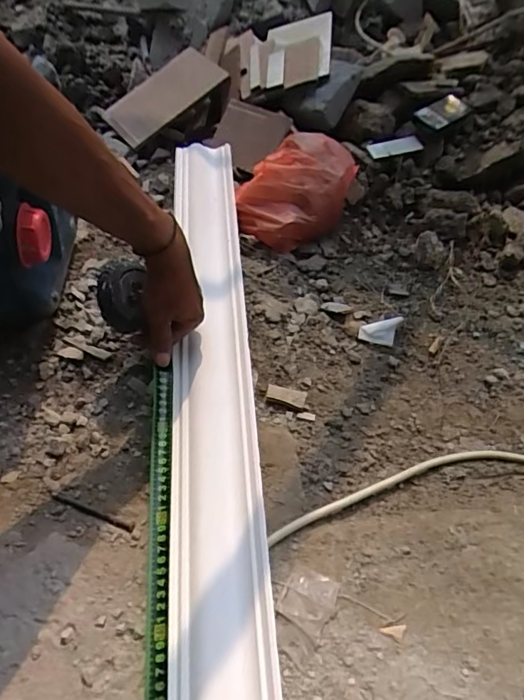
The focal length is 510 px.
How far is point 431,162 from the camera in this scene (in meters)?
0.914

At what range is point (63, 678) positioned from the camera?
433 mm

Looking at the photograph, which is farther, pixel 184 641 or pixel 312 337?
pixel 312 337

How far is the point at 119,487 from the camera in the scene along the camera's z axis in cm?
54.8

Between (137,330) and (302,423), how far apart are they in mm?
228

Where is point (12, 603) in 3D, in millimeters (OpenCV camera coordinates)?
(-229, 232, 467)

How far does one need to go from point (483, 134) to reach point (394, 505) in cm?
69.1

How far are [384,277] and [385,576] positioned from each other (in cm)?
45.2

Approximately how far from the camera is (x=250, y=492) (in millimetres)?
523

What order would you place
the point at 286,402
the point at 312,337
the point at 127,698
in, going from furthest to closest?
the point at 312,337 > the point at 286,402 > the point at 127,698

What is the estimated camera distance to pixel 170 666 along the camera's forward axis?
0.428 m

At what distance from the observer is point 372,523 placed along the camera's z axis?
543 mm

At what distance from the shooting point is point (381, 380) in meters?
0.680

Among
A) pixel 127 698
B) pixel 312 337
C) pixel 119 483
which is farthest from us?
pixel 312 337

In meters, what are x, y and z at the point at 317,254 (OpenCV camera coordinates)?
(0.086, -0.148, 0.796)

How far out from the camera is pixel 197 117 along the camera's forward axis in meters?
0.962

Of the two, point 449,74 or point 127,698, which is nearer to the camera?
point 127,698

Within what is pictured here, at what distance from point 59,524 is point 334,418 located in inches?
13.13

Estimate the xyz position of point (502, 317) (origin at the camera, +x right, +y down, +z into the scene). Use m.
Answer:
(0.363, -0.049, 0.767)

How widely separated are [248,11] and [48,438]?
95.8 centimetres

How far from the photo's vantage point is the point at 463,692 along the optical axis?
1.470ft

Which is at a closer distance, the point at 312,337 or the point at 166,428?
the point at 166,428

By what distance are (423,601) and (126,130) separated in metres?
0.890
